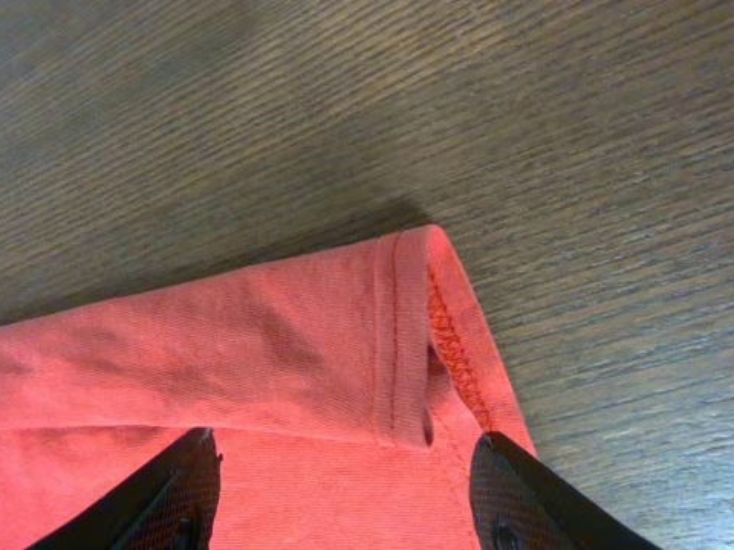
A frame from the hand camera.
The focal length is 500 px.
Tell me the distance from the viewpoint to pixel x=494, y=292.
5.5 inches

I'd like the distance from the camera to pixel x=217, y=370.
5.8 inches

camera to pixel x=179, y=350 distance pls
5.9 inches

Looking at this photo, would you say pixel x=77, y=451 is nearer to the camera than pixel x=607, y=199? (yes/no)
No

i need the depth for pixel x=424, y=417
5.0 inches

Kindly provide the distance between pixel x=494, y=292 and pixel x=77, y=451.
5.8 inches

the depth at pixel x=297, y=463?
5.8 inches

